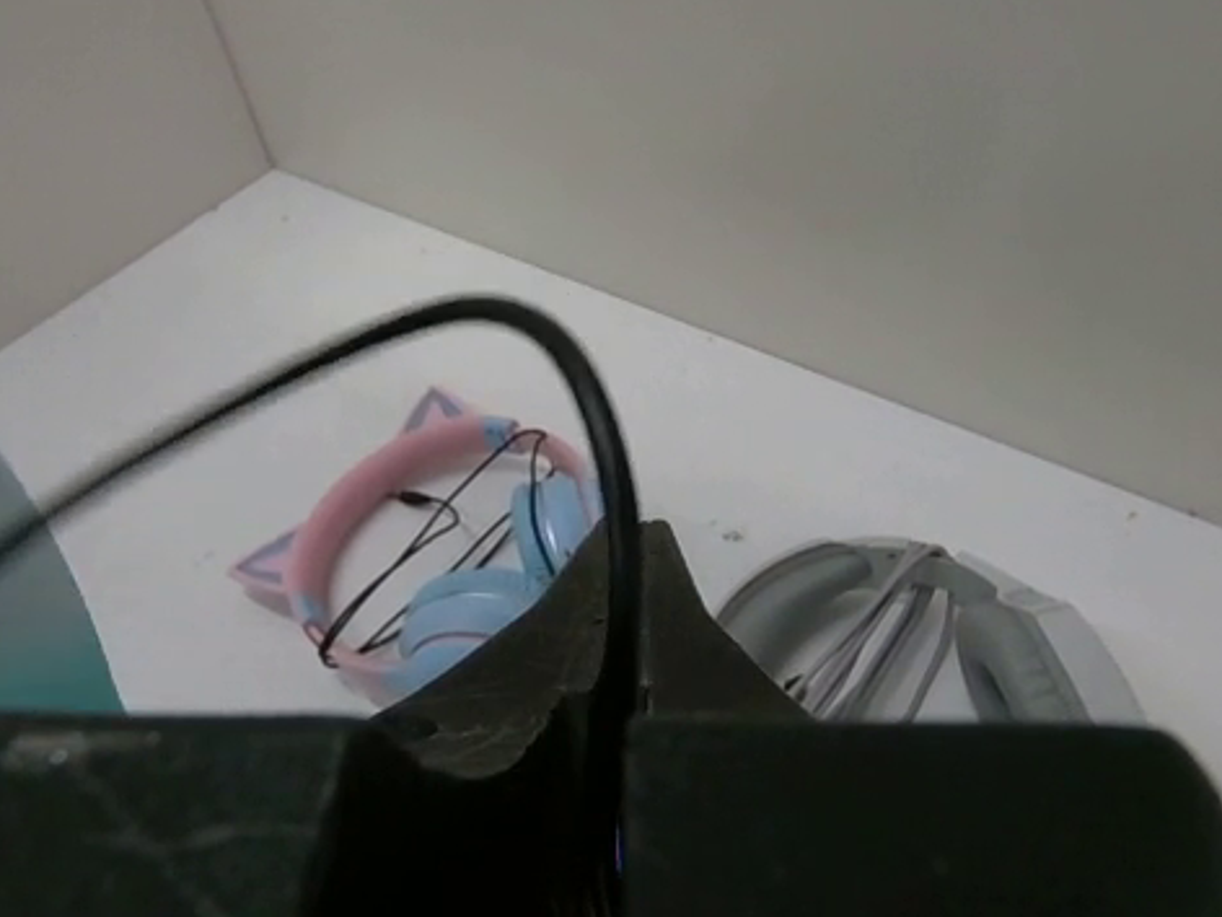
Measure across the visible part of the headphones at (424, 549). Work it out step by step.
Real size: about 16.7 cm
Endpoints: (318, 644), (548, 439)
Apparent size = sqrt((548 - 318)^2 + (644 - 439)^2) = 308 px
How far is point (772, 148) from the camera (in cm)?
57.8
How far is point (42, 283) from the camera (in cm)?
77.7
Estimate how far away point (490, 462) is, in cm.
63.5
